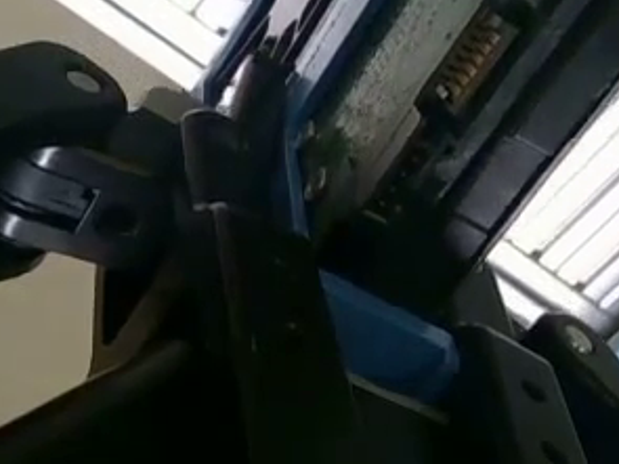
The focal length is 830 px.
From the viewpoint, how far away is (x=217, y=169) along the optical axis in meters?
0.113

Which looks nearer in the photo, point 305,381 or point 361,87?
point 305,381

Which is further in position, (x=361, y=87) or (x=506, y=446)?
(x=361, y=87)

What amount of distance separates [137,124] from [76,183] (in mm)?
17

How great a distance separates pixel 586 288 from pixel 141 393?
0.491 m

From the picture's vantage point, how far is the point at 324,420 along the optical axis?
0.079 metres

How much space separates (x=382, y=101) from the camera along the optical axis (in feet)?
0.402

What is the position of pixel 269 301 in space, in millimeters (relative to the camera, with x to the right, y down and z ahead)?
(-4, 7, 90)

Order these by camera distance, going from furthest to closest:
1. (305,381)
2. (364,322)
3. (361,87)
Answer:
1. (361,87)
2. (364,322)
3. (305,381)

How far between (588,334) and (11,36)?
128.0cm

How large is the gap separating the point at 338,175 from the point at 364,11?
0.029 metres

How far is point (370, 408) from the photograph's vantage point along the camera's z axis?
0.326ft

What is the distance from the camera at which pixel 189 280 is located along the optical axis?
0.312ft

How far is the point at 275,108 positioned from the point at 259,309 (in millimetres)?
62

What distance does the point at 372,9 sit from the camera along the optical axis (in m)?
0.133

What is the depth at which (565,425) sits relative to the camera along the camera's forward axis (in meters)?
0.098

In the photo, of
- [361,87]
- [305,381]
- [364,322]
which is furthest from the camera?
[361,87]

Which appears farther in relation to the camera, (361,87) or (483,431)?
(361,87)

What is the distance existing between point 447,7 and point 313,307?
0.166 ft

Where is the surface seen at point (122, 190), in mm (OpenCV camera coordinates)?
(-24, -6, 108)

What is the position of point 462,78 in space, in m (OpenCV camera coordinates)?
(0.021, -0.021, 0.113)

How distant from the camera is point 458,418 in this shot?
102 millimetres

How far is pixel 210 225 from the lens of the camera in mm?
97
